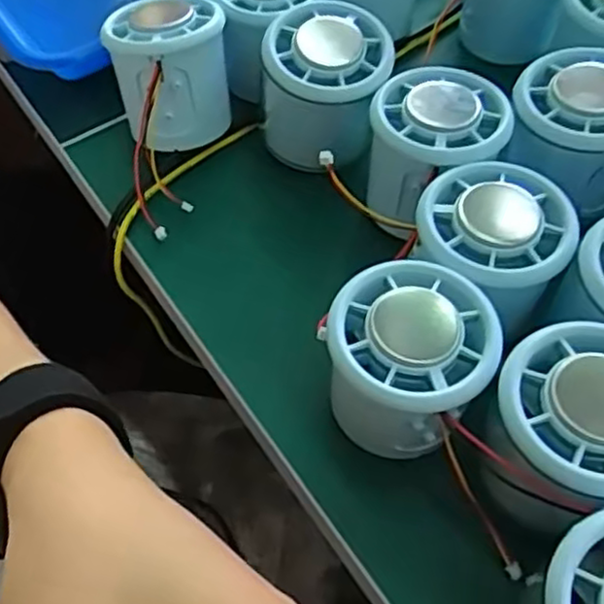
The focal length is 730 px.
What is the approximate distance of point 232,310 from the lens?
30.9cm

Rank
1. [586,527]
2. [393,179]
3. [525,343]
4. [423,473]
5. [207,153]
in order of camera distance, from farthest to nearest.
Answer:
[207,153]
[393,179]
[423,473]
[525,343]
[586,527]

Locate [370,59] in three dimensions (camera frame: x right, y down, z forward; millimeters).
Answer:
(29, -105, 316)

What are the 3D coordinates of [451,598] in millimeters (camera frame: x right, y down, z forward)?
(51, 102, 256)

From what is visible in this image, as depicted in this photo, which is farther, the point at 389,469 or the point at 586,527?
the point at 389,469

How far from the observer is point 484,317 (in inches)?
9.86

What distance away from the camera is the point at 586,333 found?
24.3cm

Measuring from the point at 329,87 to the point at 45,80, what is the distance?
0.584ft

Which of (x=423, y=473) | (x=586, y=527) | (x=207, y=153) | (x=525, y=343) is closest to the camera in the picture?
(x=586, y=527)

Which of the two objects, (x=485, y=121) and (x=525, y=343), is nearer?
(x=525, y=343)

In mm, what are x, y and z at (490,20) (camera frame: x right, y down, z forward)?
(98, -148, 389)

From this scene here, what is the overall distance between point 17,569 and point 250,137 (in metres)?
0.248

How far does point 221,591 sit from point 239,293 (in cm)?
16.3

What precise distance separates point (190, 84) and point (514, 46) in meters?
0.178

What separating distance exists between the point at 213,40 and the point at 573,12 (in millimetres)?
167

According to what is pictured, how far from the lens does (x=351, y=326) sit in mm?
260

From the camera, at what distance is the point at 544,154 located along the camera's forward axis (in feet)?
0.963

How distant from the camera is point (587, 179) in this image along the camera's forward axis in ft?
0.990

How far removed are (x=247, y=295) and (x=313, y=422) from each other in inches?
2.56

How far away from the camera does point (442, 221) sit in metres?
0.274

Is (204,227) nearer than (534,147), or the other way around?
(534,147)

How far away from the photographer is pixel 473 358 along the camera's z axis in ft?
0.798

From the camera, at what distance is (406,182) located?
303 mm
